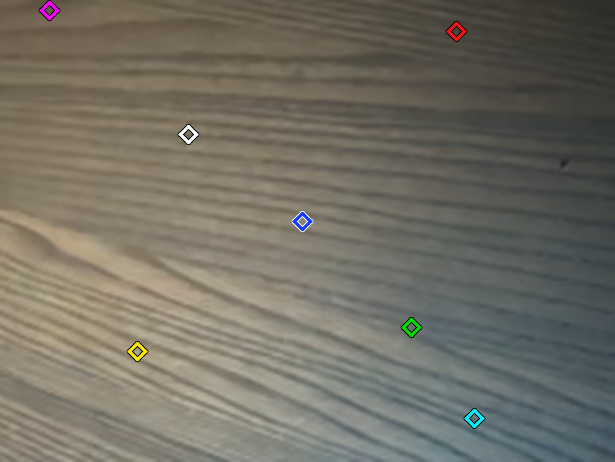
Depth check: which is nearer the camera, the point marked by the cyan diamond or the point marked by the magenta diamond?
The point marked by the cyan diamond.

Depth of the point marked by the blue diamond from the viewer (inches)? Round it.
17in.

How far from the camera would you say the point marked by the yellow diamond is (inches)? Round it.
17in.

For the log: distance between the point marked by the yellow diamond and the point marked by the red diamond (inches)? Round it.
8in.

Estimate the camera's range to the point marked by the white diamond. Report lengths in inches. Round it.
18in.

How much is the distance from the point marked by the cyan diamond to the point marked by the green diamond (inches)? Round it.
2in.

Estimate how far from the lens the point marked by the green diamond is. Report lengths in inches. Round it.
16in.

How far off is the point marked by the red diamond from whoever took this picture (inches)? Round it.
17in.

